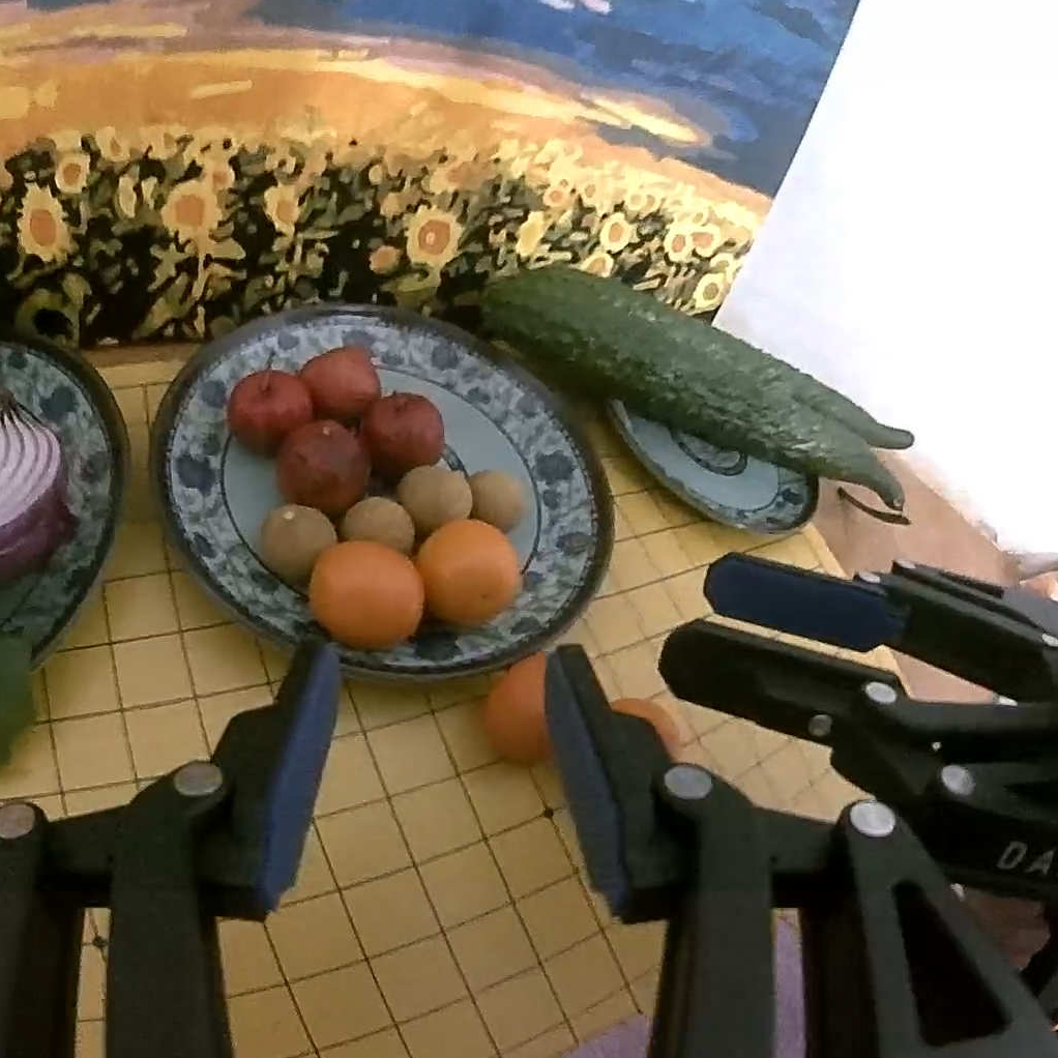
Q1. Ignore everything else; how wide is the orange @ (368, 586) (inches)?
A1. 1.3 inches.

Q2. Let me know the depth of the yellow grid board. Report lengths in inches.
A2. 5.8 inches.

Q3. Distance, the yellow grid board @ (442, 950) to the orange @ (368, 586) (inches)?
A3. 4.4 inches.

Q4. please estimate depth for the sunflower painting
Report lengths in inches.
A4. 6.9 inches.

